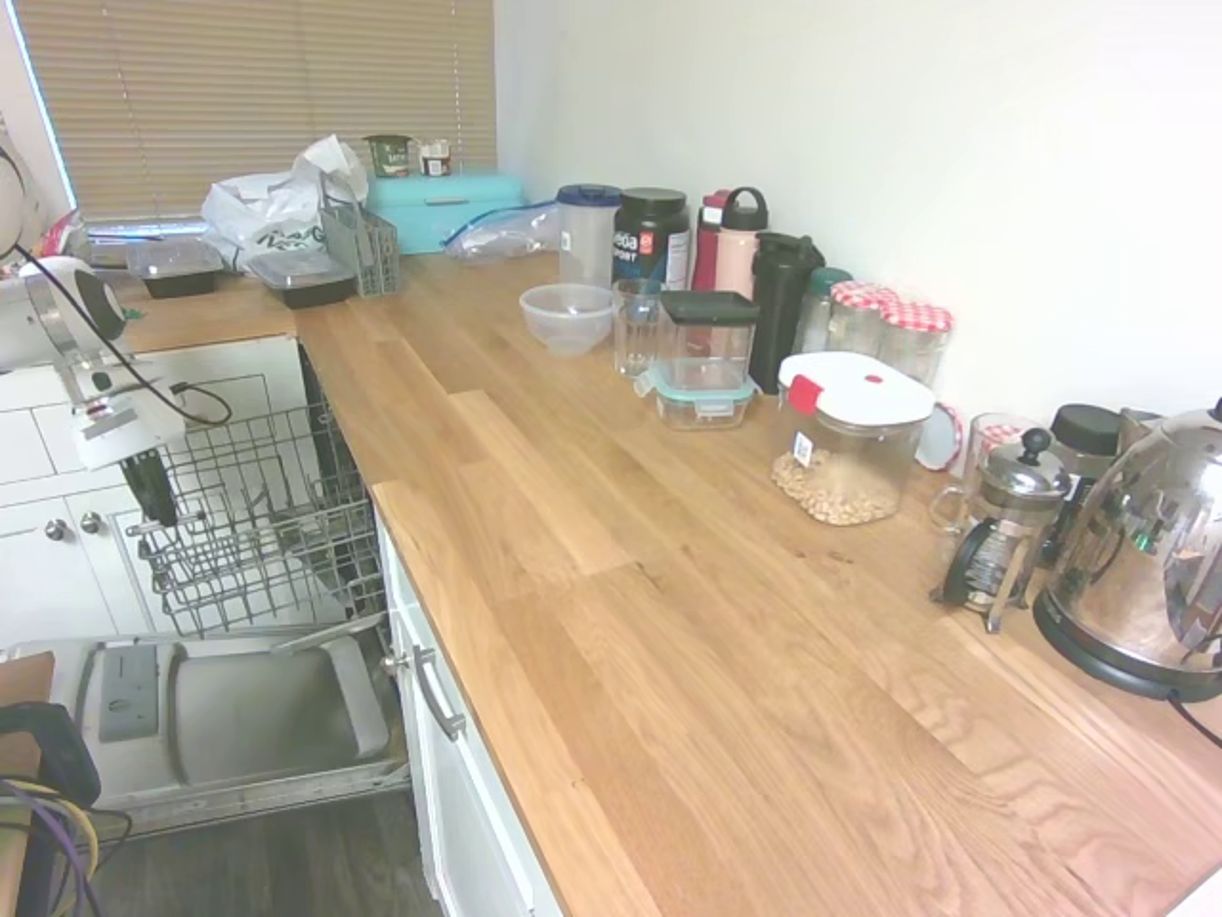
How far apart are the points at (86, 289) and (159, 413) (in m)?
0.158
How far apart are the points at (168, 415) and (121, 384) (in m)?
0.061
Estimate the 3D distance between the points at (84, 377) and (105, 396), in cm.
3.2
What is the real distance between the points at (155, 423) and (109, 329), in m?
0.118
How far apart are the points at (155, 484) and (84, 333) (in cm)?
21.3
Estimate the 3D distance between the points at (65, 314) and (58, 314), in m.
0.007
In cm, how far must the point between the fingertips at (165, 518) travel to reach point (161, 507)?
2.1
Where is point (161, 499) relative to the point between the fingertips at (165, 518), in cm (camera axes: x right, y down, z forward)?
0.2, -2.6, -1.2
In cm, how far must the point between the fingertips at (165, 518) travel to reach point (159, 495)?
3.4
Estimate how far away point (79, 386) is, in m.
0.915
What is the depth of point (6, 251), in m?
0.672
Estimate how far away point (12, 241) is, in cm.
66.6
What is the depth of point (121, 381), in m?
0.897
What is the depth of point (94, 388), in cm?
91.1
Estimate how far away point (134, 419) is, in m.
0.919
